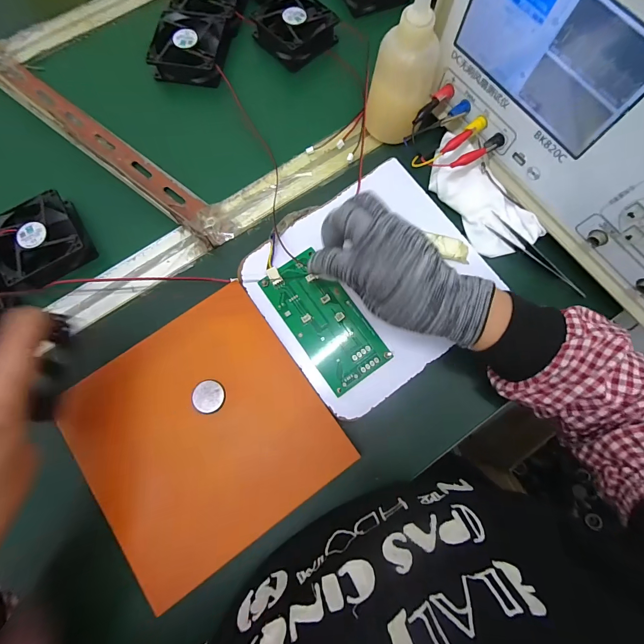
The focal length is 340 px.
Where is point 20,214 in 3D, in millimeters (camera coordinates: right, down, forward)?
(-321, -114, 358)

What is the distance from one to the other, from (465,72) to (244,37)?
28.0 cm

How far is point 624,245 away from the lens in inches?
11.75

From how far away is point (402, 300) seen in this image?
252 mm

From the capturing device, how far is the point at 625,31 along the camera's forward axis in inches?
8.57

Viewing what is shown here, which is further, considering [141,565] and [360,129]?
[360,129]

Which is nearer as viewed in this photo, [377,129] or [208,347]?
[208,347]

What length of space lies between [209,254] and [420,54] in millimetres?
271

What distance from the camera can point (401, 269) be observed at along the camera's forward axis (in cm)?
24.4

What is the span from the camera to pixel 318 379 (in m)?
0.313

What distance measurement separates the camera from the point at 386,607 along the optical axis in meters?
0.209

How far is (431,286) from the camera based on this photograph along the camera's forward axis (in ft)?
0.841

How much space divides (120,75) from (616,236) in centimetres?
56.5

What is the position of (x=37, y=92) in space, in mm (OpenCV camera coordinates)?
(-337, -273, 397)

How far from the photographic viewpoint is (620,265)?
31.3cm

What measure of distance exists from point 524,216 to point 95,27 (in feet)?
1.864

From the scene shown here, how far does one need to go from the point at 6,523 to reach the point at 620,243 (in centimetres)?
50.4

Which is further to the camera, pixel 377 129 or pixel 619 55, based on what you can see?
pixel 377 129

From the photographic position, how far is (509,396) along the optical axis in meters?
0.300

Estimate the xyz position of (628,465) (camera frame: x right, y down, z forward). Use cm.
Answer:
(22.3, 10.4, 24.6)

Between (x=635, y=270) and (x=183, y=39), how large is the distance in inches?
21.12

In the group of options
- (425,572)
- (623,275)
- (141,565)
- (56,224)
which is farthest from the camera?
(56,224)

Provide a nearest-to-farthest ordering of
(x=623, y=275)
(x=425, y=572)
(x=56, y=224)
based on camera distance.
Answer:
(x=425, y=572) → (x=623, y=275) → (x=56, y=224)
